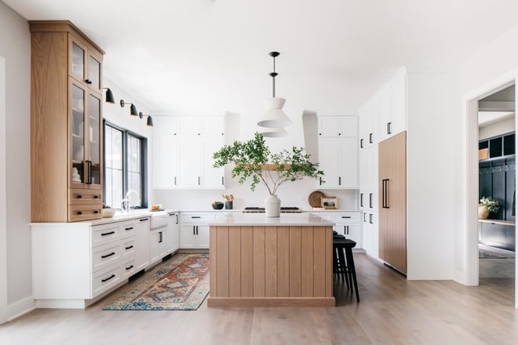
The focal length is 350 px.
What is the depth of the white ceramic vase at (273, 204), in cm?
410.9
